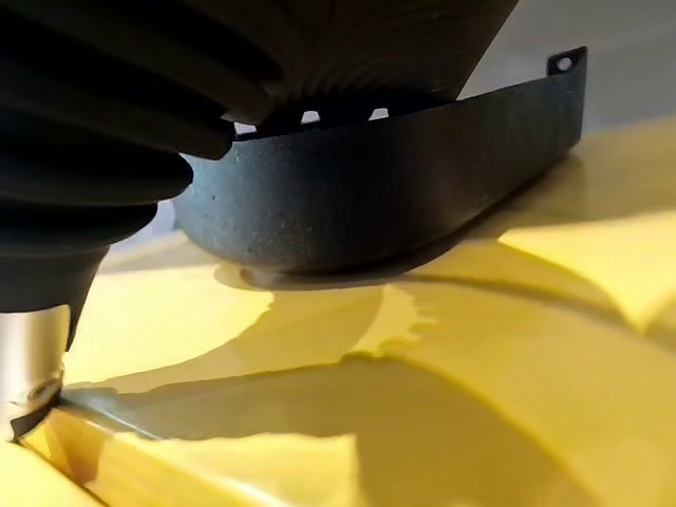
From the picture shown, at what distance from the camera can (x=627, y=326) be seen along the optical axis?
3.70 inches

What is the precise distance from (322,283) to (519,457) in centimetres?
9.4

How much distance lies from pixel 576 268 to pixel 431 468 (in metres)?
0.096

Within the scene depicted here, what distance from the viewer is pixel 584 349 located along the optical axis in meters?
0.083

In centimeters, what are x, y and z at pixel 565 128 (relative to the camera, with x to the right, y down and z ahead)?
(15.3, -8.9, 21.0)

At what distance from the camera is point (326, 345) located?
10.7 cm

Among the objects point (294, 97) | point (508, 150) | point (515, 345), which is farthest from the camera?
point (508, 150)

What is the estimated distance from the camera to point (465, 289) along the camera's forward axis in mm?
117

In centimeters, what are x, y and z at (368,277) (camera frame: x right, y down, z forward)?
(2.0, 0.3, 14.1)

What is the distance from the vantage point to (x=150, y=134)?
6.7 centimetres

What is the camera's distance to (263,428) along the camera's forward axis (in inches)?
4.01

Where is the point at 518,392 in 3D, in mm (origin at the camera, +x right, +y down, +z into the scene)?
(43, 27, 74)

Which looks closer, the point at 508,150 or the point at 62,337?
the point at 62,337

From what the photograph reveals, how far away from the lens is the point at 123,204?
0.253 feet

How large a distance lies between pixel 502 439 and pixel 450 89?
0.131m

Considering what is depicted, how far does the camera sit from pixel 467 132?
145mm

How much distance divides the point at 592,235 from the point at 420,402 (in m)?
0.130

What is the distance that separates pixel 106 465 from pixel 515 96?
0.733 feet

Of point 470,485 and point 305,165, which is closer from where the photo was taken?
point 470,485

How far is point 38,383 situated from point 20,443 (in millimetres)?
31

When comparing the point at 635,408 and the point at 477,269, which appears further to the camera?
the point at 477,269

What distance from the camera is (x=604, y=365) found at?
7.5cm

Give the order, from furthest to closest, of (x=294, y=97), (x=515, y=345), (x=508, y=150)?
(x=508, y=150) → (x=294, y=97) → (x=515, y=345)
